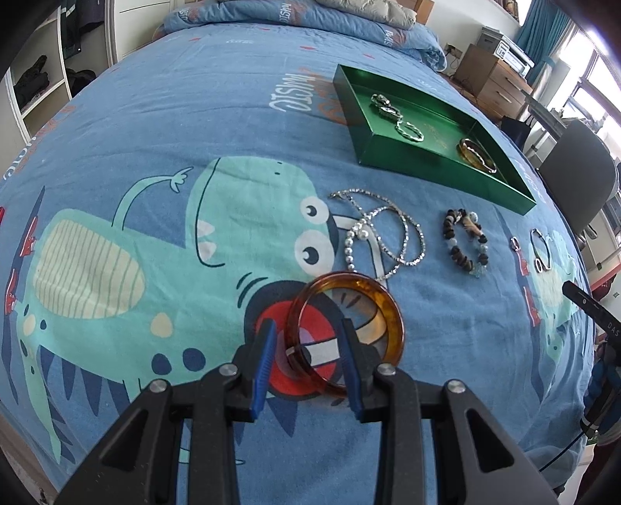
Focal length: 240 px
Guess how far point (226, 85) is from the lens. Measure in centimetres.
about 24.1 centimetres
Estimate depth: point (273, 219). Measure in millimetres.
about 160 millimetres
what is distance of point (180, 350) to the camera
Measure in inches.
about 4.5 inches
